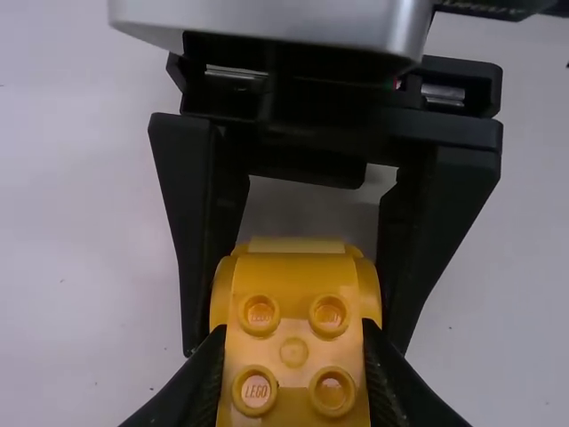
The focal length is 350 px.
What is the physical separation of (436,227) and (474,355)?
65 mm

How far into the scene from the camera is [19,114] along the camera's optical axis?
19.9 cm

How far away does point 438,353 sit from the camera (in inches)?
5.07

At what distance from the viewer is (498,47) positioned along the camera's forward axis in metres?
0.229

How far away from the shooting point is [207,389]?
0.065 meters

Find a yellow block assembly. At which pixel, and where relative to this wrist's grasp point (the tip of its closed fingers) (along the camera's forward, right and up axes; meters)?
(293, 352), offset (-0.016, 0.000, 0.004)

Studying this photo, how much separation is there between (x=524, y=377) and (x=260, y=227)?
117 mm

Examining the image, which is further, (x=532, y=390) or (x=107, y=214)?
(x=107, y=214)

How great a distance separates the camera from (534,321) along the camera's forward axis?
13.5 centimetres

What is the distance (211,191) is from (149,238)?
7.0 centimetres

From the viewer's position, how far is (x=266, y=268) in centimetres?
9.2

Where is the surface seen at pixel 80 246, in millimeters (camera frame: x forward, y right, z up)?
(153, -94, -13)

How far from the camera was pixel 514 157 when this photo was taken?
0.587 ft

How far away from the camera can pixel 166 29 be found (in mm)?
62

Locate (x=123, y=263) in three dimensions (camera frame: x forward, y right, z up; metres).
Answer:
(0.149, -0.073, -0.020)

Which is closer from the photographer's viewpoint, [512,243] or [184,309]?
[184,309]

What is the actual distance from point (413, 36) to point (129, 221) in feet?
0.474

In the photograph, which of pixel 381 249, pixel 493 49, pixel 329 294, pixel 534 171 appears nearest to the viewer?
pixel 329 294
